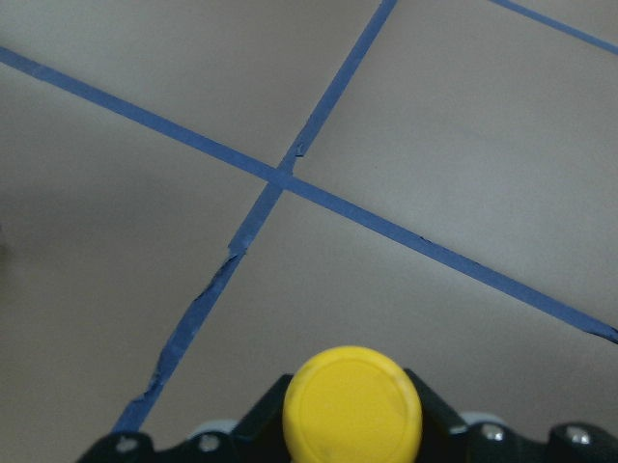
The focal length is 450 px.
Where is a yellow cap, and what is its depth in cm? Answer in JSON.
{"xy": [352, 404], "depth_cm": 11.6}
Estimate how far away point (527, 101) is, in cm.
31.1
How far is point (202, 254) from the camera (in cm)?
23.0
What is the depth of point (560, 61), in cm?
33.5
